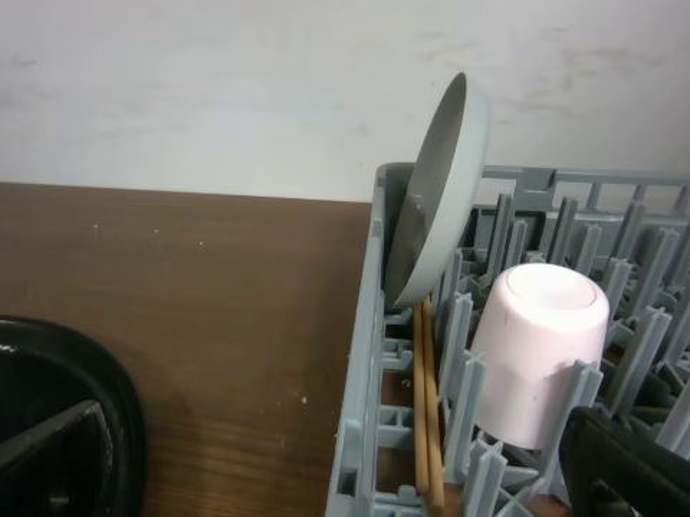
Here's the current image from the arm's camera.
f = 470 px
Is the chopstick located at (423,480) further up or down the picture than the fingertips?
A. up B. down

B

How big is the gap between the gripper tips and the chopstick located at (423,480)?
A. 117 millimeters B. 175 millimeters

B

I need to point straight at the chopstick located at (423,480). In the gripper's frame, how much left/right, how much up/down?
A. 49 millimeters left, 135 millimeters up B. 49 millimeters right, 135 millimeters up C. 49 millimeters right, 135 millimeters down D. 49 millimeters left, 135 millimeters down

C

